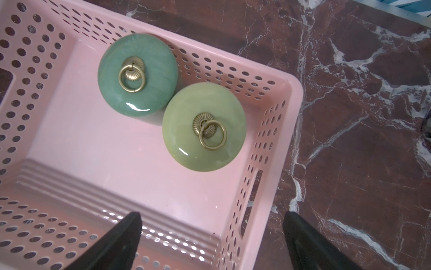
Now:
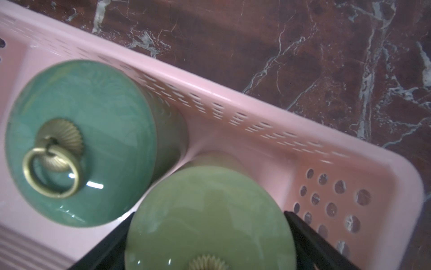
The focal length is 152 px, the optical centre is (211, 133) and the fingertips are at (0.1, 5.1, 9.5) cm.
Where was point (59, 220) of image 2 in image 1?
[122, 111]
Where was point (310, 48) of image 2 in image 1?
[265, 41]
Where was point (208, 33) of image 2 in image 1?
[201, 33]
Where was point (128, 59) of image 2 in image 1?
[162, 34]
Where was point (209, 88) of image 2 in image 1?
[204, 47]
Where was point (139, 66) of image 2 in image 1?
[167, 38]
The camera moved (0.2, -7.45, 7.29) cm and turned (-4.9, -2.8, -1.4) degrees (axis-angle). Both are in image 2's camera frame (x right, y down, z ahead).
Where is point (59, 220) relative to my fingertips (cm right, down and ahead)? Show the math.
Same point in image 1: (122, 111)
Lens distortion: small, but non-square pixels can throw off triangulation
Estimated depth: about 7.6 cm
Right of the camera: about -7.6 cm
Down from the camera: about 4.1 cm
From the fingertips = (right, down, depth) - fingertips = (-7.6, 4.1, 7.6) - (0.1, 5.1, 9.5) = (-7.7, -1.0, -1.9) cm
Would closing now pinch that exact spot? no
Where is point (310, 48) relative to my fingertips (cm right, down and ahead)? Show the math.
Same point in image 1: (265, 41)
Lens distortion: small, but non-square pixels can throw off triangulation
Estimated depth: about 15.3 cm
Right of the camera: about 10.0 cm
Down from the camera: about -8.0 cm
From the fingertips = (right, down, depth) - fingertips = (10.0, -8.0, 15.3) - (0.1, 5.1, 9.5) = (9.9, -13.1, 5.8) cm
Would closing now pinch that exact spot? no
